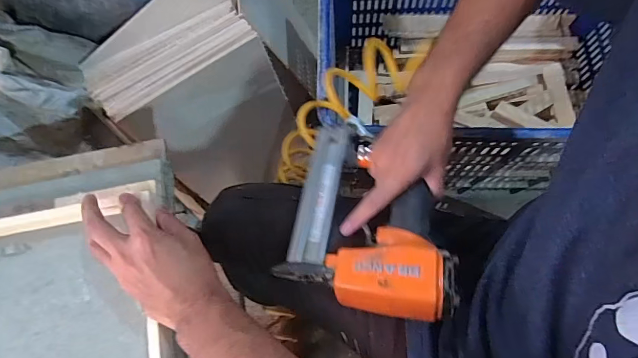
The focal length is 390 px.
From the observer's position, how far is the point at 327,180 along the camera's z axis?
443 millimetres

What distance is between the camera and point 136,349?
383mm

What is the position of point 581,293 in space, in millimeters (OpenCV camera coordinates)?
(180, 79, 264)

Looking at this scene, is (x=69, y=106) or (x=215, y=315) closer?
(x=215, y=315)

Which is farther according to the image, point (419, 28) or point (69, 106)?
point (419, 28)

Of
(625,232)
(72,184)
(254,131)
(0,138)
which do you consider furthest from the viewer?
(254,131)

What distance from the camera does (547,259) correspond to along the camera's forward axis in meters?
0.281

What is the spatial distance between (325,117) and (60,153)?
1.479ft

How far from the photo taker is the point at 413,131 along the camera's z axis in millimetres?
377

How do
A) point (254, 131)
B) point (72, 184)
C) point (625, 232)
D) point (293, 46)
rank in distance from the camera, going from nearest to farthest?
point (625, 232), point (72, 184), point (254, 131), point (293, 46)

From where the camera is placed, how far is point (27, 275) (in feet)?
1.327

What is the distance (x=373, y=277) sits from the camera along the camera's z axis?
13.37 inches

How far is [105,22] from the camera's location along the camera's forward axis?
0.600 metres

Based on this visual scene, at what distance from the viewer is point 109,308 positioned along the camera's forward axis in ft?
1.299

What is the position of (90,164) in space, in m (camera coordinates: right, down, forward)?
(-0.265, -0.017, 0.447)

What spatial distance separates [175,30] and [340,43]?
18.47 inches

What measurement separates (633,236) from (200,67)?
547 mm

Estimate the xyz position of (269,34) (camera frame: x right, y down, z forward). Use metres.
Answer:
(-0.129, -0.376, 1.001)

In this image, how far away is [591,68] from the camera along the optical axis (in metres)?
0.861

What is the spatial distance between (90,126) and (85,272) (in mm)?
354

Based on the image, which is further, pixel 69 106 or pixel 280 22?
pixel 280 22

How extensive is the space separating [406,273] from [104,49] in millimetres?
532

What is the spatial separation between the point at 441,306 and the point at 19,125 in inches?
24.48
